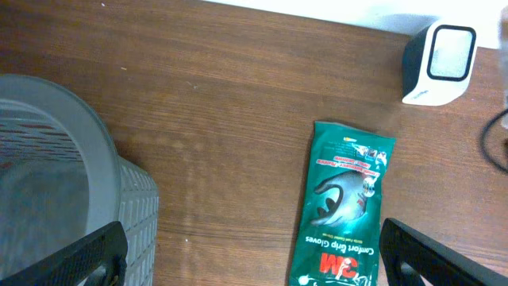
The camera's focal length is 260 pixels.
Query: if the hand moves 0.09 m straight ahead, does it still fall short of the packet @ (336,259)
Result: Yes
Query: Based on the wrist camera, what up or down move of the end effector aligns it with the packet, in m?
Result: Down by 0.27 m
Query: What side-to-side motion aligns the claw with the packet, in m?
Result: Right by 0.13 m
